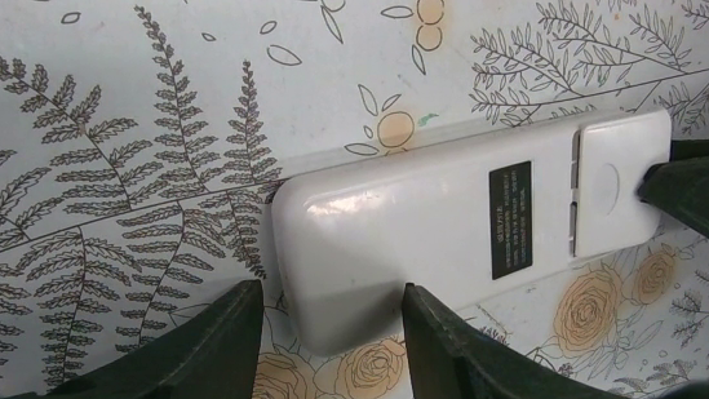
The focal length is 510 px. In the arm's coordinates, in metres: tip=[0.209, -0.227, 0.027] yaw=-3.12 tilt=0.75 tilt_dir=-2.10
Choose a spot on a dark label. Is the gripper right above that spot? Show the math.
Dark label: pixel (510, 184)
Where the gripper would land: (331, 295)
Error right in the picture: about 0.057 m
Error up in the picture: about 0.030 m
Picture right, in the arm's axes = (cos(yaw), sin(yaw)) = (cos(-3.12), sin(-3.12)) = (-1.000, -0.022)
Picture up, in the arm's axes = (-sin(yaw), cos(yaw)) = (0.022, -1.000)
Move = error right * picture right + error up * picture up = 0.057 * (-1.000, -0.022) + 0.030 * (0.022, -1.000) = (-0.056, -0.031) m
New position = tip + move = (0.209, -0.227) + (-0.056, -0.031) = (0.153, -0.258) m
Distance to move = sqrt((-0.056)^2 + (-0.031)^2) = 0.064 m
Lined up (within 0.02 m)? 0.064 >= 0.02, so no
